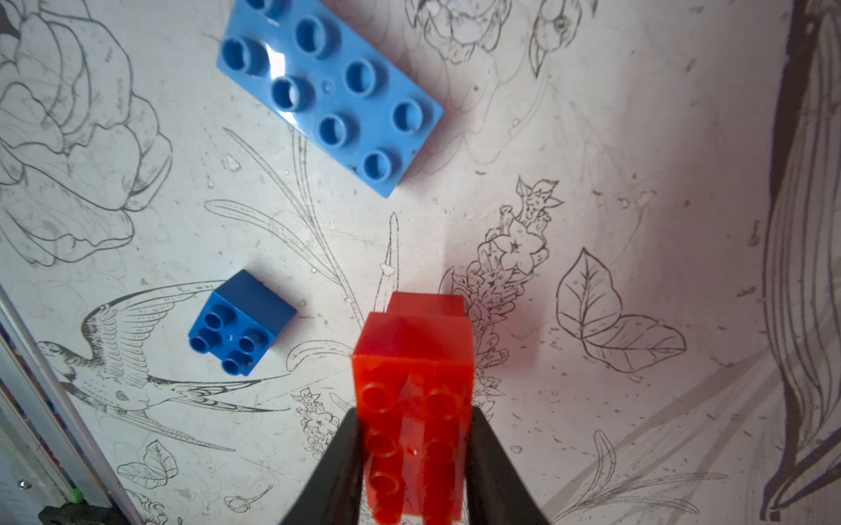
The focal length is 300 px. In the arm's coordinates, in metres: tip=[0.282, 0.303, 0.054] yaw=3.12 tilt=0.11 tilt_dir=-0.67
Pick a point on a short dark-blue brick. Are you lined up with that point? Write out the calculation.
Short dark-blue brick: at (241, 321)
Where the gripper would land: (414, 426)
Error right in the image ≈ -0.077 m
Error up in the image ≈ 0.010 m
Image right, in the arm's axes = (cos(yaw), sin(yaw)) = (cos(3.12), sin(3.12)) = (-1.000, 0.022)
Image up, in the arm's axes = (-sin(yaw), cos(yaw)) = (-0.022, -1.000)
Move = error right · image right + error up · image up = -0.077 · (-1.000, 0.022) + 0.010 · (-0.022, -1.000) = (0.077, -0.012) m
Goal = tip + move = (0.282, 0.303) + (0.077, -0.012) = (0.359, 0.291) m
Distance to move = √(0.077² + (-0.012)²) = 0.078 m
Lined up (within 0.02 m)? 0.078 ≥ 0.02, so no
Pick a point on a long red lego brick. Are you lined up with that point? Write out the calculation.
Long red lego brick: at (412, 364)
Where the gripper would land: (414, 426)
Error right in the image ≈ 0.000 m
Error up in the image ≈ 0.031 m
Image right, in the arm's axes = (cos(yaw), sin(yaw)) = (cos(3.12), sin(3.12)) = (-1.000, 0.022)
Image up, in the arm's axes = (-sin(yaw), cos(yaw)) = (-0.022, -1.000)
Move = error right · image right + error up · image up = 0.000 · (-1.000, 0.022) + 0.031 · (-0.022, -1.000) = (-0.001, -0.031) m
Goal = tip + move = (0.282, 0.303) + (-0.001, -0.031) = (0.281, 0.272) m
Distance to move = √((-0.001)² + (-0.031)²) = 0.031 m
Lined up (within 0.02 m)? 0.031 ≥ 0.02, so no
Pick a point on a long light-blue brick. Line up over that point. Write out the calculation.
Long light-blue brick: at (326, 90)
Where the gripper would land: (414, 426)
Error right in the image ≈ -0.029 m
Error up in the image ≈ 0.091 m
Image right, in the arm's axes = (cos(yaw), sin(yaw)) = (cos(3.12), sin(3.12)) = (-1.000, 0.022)
Image up, in the arm's axes = (-sin(yaw), cos(yaw)) = (-0.022, -1.000)
Move = error right · image right + error up · image up = -0.029 · (-1.000, 0.022) + 0.091 · (-0.022, -1.000) = (0.027, -0.092) m
Goal = tip + move = (0.282, 0.303) + (0.027, -0.092) = (0.309, 0.211) m
Distance to move = √(0.027² + (-0.092)²) = 0.096 m
Lined up before moving (within 0.02 m)? 0.096 ≥ 0.02, so no
